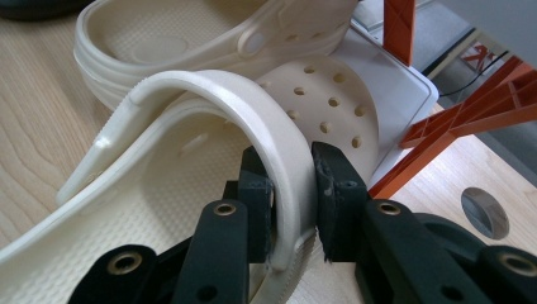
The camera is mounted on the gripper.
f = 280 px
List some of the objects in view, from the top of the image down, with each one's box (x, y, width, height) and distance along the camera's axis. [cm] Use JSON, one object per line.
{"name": "orange plastic frame", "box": [382, 0, 33, 66], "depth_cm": 29.3}
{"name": "orange plastic frame", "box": [370, 57, 167, 142], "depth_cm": 13.8}
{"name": "black object", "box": [313, 143, 224, 160], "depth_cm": 6.7}

